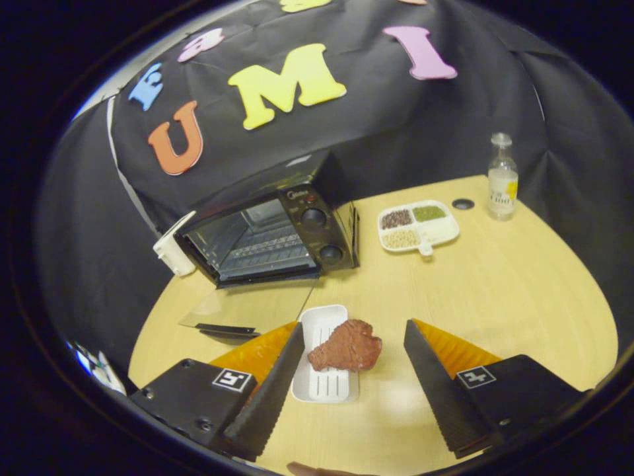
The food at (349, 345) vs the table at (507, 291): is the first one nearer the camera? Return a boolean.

True

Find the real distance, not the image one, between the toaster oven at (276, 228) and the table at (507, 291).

534 mm

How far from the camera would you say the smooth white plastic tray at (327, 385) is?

200 mm

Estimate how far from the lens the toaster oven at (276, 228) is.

561 mm

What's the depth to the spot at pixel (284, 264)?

429 mm

